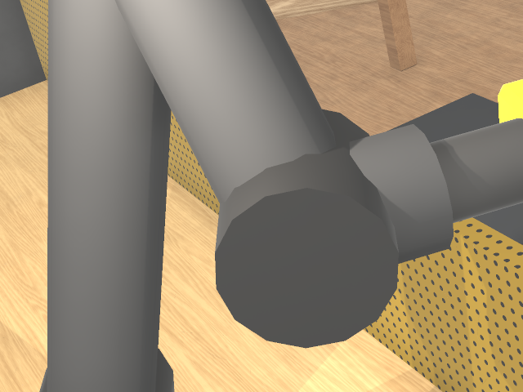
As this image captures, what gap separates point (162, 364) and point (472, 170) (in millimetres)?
299

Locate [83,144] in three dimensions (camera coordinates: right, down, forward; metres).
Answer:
(-0.100, -0.029, 0.665)

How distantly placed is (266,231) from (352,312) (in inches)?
2.50

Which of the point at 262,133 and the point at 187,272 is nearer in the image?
the point at 262,133

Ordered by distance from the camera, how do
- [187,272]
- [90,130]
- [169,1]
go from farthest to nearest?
1. [187,272]
2. [90,130]
3. [169,1]

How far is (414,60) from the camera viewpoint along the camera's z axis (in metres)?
3.274

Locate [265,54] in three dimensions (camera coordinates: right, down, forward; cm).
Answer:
(0.2, -7.2, 60.0)

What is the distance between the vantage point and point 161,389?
802 mm

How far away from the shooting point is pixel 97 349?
0.727 m

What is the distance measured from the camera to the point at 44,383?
0.804 meters

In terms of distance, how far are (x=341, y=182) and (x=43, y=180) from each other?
957mm

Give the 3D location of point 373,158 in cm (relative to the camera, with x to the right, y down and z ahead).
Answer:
(5.8, -1.9, 61.2)

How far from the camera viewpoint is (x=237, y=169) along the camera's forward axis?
0.601 metres

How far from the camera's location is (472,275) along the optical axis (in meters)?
0.812

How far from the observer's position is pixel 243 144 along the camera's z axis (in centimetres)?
59.7

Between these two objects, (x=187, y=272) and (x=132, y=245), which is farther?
(x=187, y=272)

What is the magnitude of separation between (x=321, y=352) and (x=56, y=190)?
399mm

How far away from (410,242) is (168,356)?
50.0 centimetres

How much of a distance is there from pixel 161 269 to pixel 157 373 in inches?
3.95

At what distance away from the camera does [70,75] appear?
25.55 inches

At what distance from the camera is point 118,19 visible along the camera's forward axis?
2.065 ft

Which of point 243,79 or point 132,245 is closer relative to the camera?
point 243,79

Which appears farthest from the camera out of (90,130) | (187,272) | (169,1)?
(187,272)
